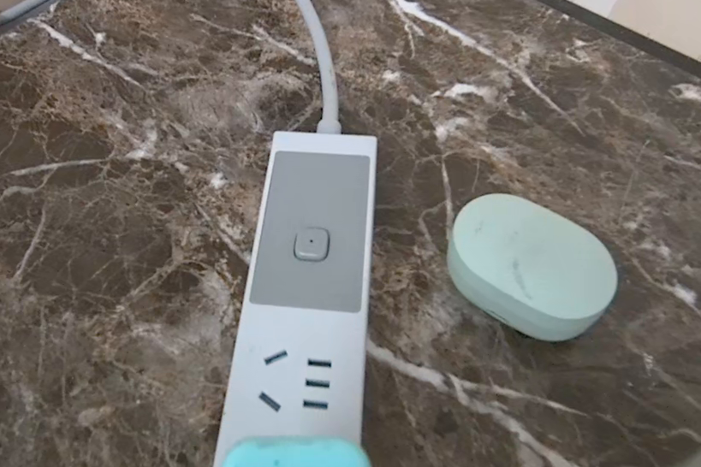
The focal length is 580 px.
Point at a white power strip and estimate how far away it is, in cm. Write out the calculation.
Location: (303, 323)
Edges: (239, 323), (365, 346)
Span in pixels = sqrt((365 - 239)^2 + (346 - 323)^2) = 128 px
Physical span: about 4.3 cm
Distance from the camera = focal length * physical span / span in pixels = 580 * 4.3 / 128 = 19.5 cm
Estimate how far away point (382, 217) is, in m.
0.251
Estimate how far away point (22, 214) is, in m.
0.263
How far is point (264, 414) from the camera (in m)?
0.177
